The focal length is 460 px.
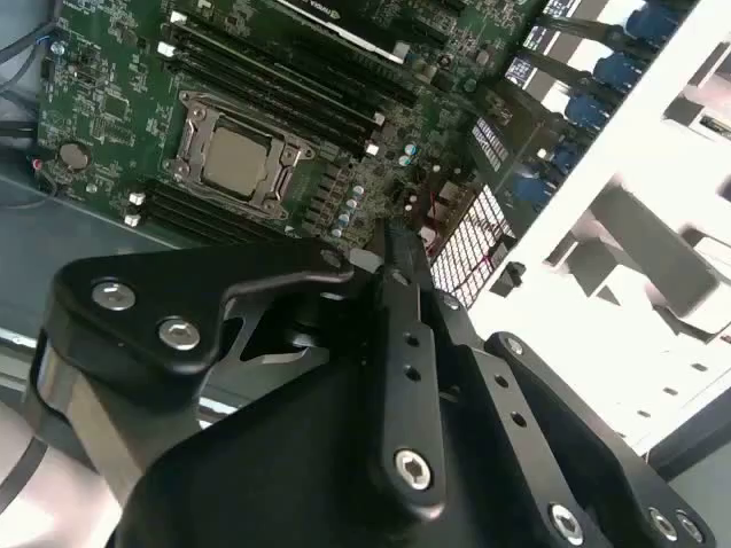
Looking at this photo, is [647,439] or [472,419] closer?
[472,419]

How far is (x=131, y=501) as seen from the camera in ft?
0.18

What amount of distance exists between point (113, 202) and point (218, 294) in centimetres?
33.7

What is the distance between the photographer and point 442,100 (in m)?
0.32

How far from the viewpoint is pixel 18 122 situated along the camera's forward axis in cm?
34.6

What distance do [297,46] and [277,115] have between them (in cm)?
4.8

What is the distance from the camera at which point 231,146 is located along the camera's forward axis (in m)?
0.33

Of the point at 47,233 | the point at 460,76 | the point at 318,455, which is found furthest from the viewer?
the point at 47,233

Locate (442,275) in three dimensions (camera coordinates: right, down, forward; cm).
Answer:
(5.3, 0.1, 31.3)

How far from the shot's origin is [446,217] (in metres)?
0.34

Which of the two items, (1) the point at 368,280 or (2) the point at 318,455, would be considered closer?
(2) the point at 318,455

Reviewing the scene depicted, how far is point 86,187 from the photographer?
14.02 inches

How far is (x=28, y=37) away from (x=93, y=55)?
0.04 meters

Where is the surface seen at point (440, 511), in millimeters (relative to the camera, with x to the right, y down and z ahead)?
(10, 32, 61)

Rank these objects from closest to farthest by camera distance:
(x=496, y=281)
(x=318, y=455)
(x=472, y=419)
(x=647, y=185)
1. (x=318, y=455)
2. (x=472, y=419)
3. (x=496, y=281)
4. (x=647, y=185)

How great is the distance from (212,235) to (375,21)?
0.21 metres

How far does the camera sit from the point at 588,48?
236 millimetres

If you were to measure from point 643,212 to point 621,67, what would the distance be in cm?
17.7

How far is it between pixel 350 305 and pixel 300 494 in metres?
0.06

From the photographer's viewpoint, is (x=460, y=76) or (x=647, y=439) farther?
(x=647, y=439)

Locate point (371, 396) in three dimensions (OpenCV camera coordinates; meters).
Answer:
(0.001, 0.020, 0.076)

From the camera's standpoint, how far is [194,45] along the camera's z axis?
0.30 m

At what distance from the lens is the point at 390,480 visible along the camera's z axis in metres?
0.06
